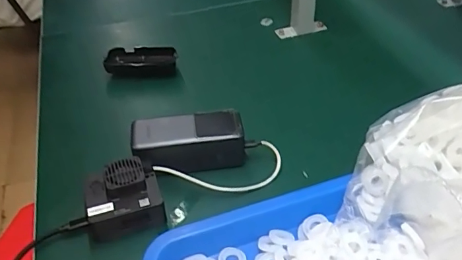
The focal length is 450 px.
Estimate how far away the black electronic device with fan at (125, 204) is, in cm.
46.9
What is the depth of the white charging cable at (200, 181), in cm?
51.2
